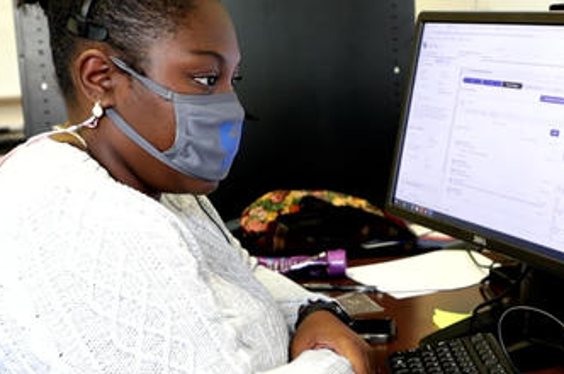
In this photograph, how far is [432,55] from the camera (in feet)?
4.99

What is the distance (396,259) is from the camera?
1864 mm

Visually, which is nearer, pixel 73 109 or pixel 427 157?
pixel 73 109

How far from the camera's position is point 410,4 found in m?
2.72

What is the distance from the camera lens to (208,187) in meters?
1.22

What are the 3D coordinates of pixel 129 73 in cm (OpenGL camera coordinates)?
(-18, 13, -112)

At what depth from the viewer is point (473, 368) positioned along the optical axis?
110 cm

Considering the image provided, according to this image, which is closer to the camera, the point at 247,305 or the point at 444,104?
the point at 247,305

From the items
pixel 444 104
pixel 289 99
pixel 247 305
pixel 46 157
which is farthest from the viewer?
pixel 289 99

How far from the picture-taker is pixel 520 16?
134 centimetres

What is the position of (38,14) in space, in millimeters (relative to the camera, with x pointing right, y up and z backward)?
(-638, 449, -2485)

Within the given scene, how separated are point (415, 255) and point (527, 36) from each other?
67 centimetres

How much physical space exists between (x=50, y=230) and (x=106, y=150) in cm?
27

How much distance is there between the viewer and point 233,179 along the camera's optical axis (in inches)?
103

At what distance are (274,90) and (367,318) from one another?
1284mm

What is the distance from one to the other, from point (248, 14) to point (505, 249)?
1.46m

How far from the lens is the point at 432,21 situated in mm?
1537

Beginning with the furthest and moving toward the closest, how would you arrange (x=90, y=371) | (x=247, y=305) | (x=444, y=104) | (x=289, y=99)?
(x=289, y=99)
(x=444, y=104)
(x=247, y=305)
(x=90, y=371)

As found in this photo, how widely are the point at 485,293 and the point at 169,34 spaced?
74 cm

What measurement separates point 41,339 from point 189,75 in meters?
0.41

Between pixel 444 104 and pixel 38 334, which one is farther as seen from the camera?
pixel 444 104

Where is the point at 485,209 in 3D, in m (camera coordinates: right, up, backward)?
(0.30, -0.03, -1.39)

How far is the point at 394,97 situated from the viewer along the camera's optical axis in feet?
9.03
